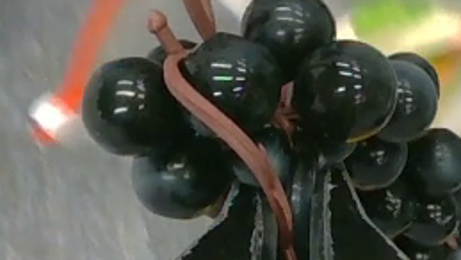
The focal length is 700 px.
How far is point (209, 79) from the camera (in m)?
0.120
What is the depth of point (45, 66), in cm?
68.3
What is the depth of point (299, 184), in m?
0.126
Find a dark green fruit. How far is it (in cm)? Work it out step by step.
Pixel: (130, 113)
Endpoints: (107, 65), (150, 153)
Span in pixels = √((150 - 107)² + (153 - 65)²) = 98 px
Physical span ≈ 1.7 cm
Distance from the camera = focal length × physical span / span in pixels = 700 × 1.7 / 98 = 12.1 cm
